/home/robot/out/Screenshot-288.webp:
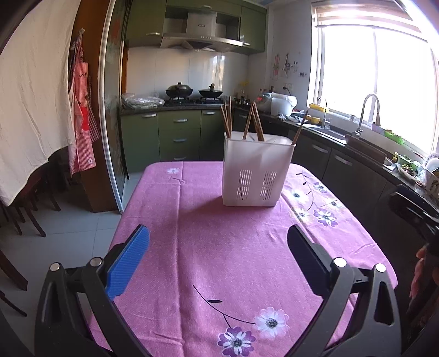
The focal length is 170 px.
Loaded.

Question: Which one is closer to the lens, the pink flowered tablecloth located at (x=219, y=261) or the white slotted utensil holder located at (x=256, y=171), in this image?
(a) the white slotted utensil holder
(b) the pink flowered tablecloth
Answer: (b)

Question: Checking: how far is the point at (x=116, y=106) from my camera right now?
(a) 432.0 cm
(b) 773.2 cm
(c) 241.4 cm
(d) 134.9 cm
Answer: (d)

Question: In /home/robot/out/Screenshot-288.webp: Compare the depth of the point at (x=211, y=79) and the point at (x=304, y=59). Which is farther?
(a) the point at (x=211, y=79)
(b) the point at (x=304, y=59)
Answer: (a)

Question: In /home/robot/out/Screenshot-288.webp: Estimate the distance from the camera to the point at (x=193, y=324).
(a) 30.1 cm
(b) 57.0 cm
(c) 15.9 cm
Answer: (c)

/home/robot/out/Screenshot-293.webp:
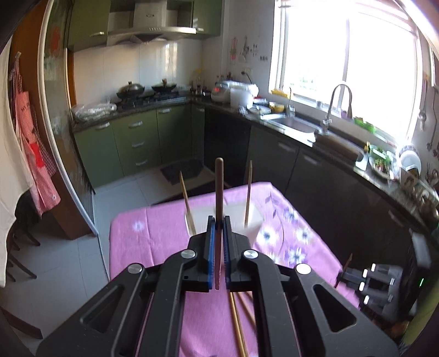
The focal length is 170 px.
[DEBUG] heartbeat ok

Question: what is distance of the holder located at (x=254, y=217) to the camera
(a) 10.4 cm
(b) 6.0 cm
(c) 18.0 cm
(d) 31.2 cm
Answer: (d)

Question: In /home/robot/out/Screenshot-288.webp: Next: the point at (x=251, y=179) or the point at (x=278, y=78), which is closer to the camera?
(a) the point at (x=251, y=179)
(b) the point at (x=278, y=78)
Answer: (a)

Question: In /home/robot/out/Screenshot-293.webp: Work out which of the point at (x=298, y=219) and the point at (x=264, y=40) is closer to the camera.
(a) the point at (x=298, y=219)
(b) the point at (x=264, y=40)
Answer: (a)

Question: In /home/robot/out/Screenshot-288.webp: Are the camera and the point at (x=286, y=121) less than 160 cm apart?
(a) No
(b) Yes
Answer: (b)

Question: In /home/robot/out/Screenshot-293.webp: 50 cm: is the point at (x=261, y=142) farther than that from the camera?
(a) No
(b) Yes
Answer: (b)

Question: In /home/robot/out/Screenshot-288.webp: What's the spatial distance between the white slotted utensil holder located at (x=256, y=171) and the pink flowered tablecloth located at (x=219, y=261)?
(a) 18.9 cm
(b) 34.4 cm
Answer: (a)

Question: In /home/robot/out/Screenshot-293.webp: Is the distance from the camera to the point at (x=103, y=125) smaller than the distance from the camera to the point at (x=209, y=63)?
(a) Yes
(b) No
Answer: (a)

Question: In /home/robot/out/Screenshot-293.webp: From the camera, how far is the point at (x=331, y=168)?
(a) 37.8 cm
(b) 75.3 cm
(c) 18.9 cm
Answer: (b)

